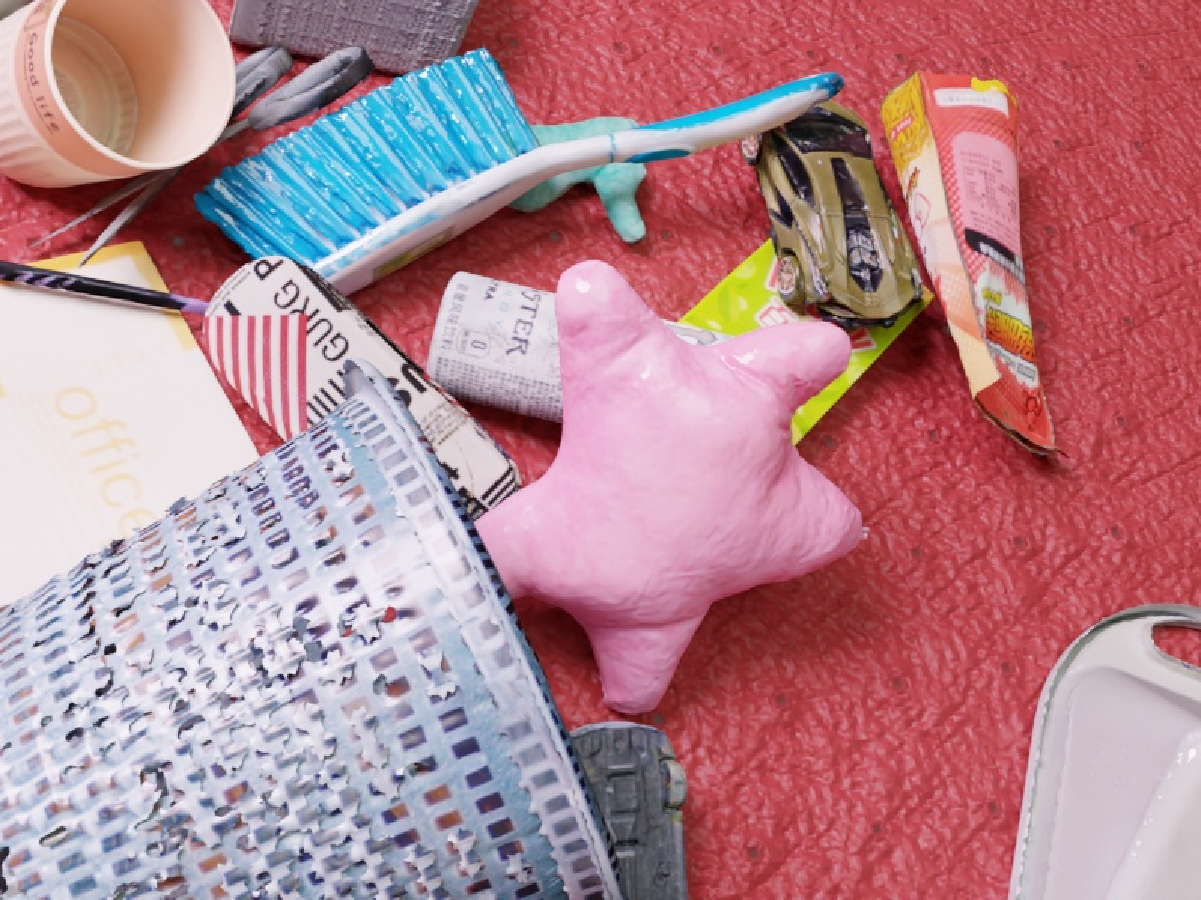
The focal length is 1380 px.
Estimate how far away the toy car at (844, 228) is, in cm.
72.0
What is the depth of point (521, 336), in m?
0.606
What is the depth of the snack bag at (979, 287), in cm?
73.8
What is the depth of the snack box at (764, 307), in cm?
71.5
